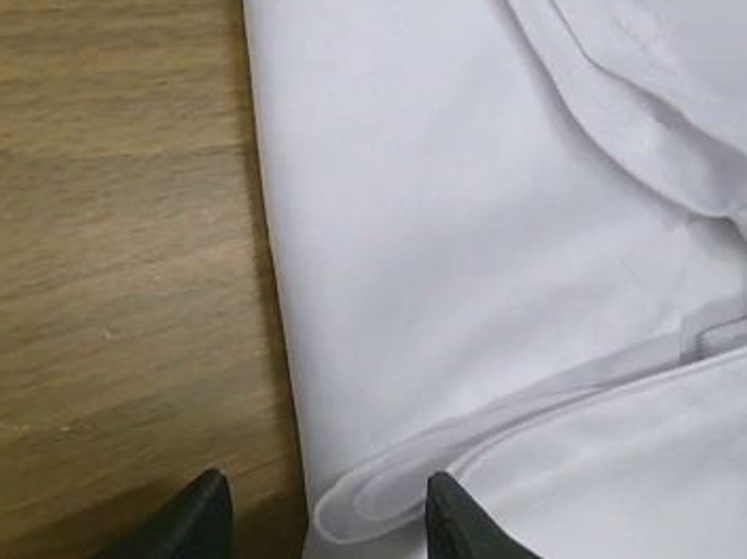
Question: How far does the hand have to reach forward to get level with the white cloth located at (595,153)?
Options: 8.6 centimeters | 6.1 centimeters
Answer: 8.6 centimeters

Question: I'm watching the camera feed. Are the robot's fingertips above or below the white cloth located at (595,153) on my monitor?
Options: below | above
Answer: below

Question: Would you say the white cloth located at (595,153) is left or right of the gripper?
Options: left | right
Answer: right

